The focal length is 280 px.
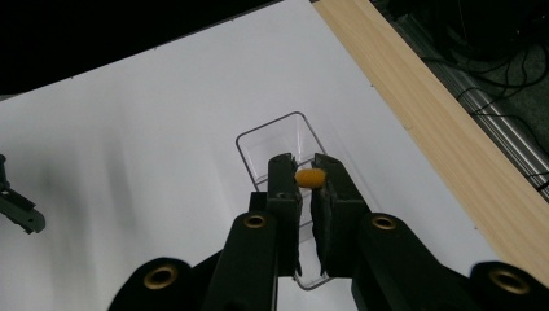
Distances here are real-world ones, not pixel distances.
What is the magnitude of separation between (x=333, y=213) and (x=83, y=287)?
326mm

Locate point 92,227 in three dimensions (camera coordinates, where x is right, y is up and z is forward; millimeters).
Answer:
(-205, -81, 315)

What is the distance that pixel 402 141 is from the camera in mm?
334

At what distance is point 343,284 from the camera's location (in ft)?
0.895

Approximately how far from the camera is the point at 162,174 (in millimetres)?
336

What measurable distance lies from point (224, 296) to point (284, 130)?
0.677ft

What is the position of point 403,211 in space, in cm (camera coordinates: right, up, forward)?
(13.8, -6.0, 29.9)

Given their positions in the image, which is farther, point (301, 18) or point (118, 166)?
point (301, 18)

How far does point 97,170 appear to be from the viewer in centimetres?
34.3

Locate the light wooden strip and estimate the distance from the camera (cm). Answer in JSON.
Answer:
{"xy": [439, 122], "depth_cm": 36.6}

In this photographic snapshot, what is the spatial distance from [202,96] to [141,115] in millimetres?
84

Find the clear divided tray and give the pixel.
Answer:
(293, 135)

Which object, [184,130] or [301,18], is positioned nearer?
[184,130]

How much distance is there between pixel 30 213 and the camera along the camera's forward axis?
0.228 meters

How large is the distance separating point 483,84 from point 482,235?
4.236 ft

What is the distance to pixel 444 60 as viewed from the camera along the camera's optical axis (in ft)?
4.375

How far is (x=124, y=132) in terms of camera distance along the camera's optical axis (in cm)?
36.3

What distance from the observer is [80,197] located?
0.331m

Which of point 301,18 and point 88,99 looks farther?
point 301,18
